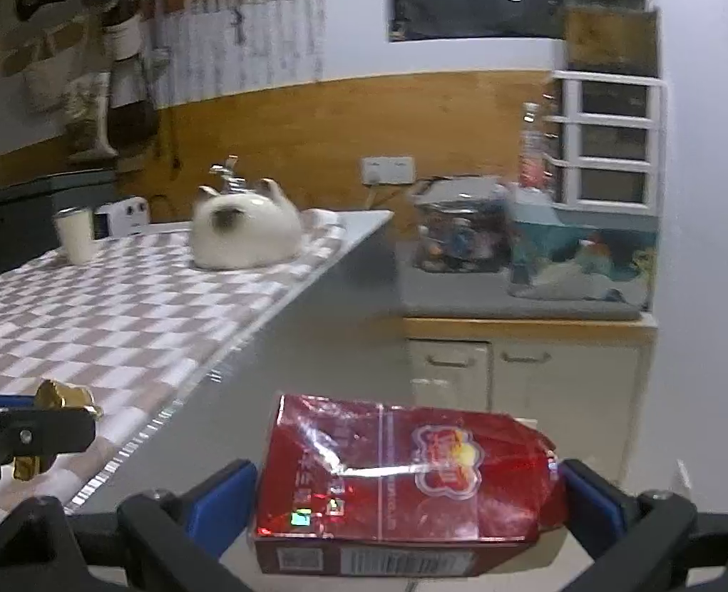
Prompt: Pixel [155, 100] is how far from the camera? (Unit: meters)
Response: 1.82

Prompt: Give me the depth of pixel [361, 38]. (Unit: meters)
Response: 1.60

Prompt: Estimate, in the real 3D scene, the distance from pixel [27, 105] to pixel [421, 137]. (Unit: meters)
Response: 1.83

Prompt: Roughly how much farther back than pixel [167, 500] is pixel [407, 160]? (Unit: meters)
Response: 1.57

